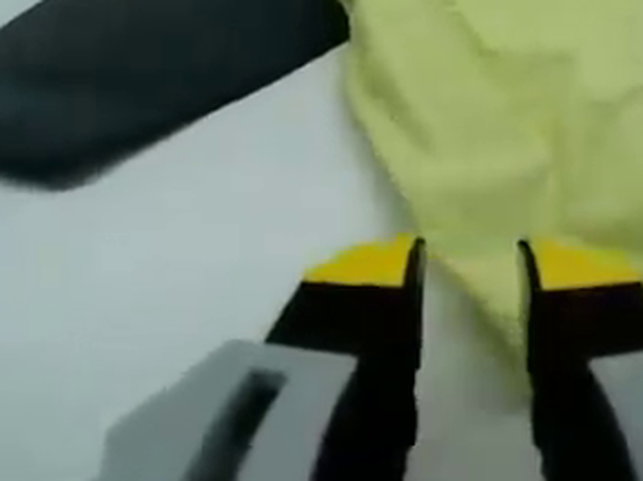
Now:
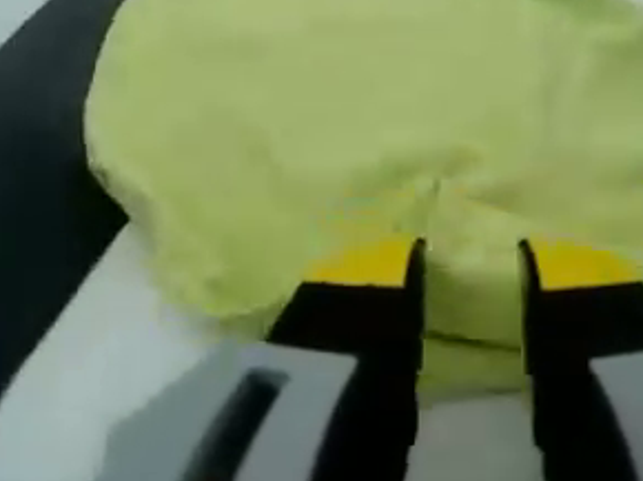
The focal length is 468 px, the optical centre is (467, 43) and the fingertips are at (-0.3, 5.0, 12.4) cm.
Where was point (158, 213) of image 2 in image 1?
[369, 44]
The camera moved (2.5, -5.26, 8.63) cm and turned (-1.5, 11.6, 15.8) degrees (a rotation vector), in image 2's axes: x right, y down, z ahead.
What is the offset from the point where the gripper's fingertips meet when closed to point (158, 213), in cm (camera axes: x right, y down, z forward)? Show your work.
Match in image 1: (369, 44)
Lens distortion: too large to triangulate
Estimated depth ≈ 13.3 cm
Right of the camera ≈ -11.1 cm
Down from the camera ≈ 6.1 cm
Offset = (right, down, depth) - fingertips = (-11.1, 6.1, 13.3) - (-0.3, 5.0, 12.4) = (-10.8, 1.1, 0.9) cm
Is that point where the fingertips would close? no
